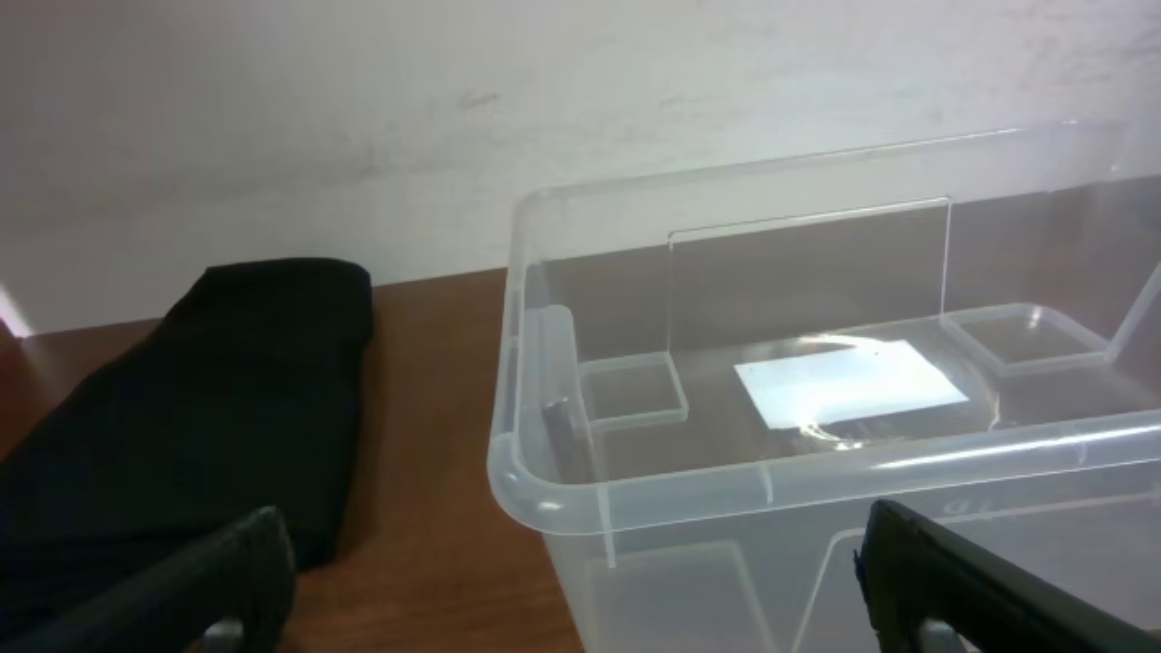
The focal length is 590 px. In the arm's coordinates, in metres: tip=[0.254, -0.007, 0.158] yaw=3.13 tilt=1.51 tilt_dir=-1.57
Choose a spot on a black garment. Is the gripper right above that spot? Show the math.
Black garment: at (204, 432)
Going straight down, the gripper lands: below the image
Gap right in the image ≈ -0.242 m
Gap up in the image ≈ 0.206 m
Image right, in the arm's axes = (cos(yaw), sin(yaw)) = (cos(3.13), sin(3.13)) = (-1.000, 0.012)
Image up, in the arm's axes = (-sin(yaw), cos(yaw)) = (-0.012, -1.000)
Move = gap right · image right + gap up · image up = -0.242 · (-1.000, 0.012) + 0.206 · (-0.012, -1.000) = (0.240, -0.209) m
Goal = tip + move = (0.254, -0.007) + (0.240, -0.209) = (0.494, -0.216) m
Distance to move = √(0.240² + (-0.209)²) = 0.318 m
Lined up (within 0.02 m)? 0.318 ≥ 0.02, so no
